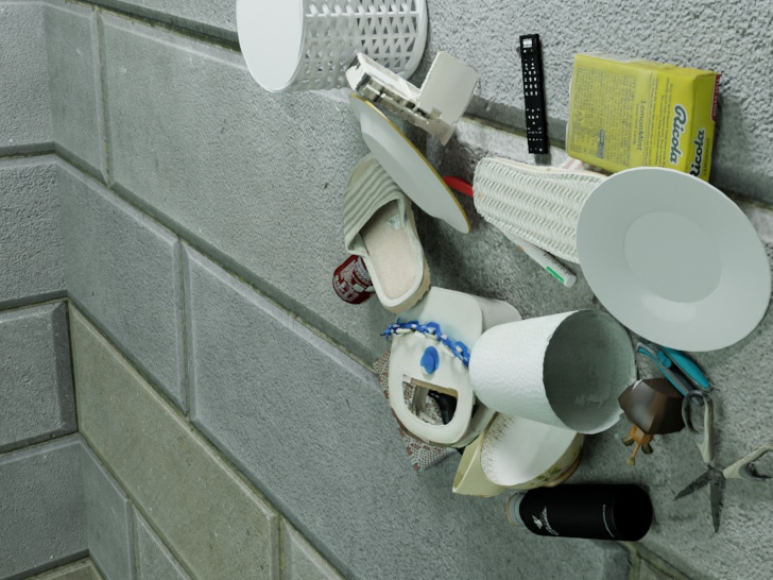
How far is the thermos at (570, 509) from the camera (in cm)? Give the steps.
Opposite edges: (507, 512), (652, 512)
True span across the view: about 17.4 cm
Apparent span = 652 - 507 = 145 px
Focal length: about 970 px
Depth = focal length * true span / apparent span = 970 * 17.4 / 145 = 116.4 cm
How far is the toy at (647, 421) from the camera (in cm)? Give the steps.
Opposite edges: (633, 383), (633, 464)
True span across the view: about 8.7 cm
Apparent span = 464 - 383 = 81 px
Depth = focal length * true span / apparent span = 970 * 8.7 / 81 = 104.2 cm
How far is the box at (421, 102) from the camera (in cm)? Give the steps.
Opposite edges: (356, 53), (463, 114)
True span across the view: about 15.0 cm
Apparent span = sqrt((463 - 356)^2 + (114 - 53)^2) = 123 px
Depth = focal length * true span / apparent span = 970 * 15.0 / 123 = 118.3 cm
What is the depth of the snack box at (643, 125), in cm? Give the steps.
Opposite edges: (569, 109), (715, 124)
True span across the view: about 15.1 cm
Apparent span = sqrt((715 - 569)^2 + (124 - 109)^2) = 147 px
Depth = focal length * true span / apparent span = 970 * 15.1 / 147 = 99.6 cm
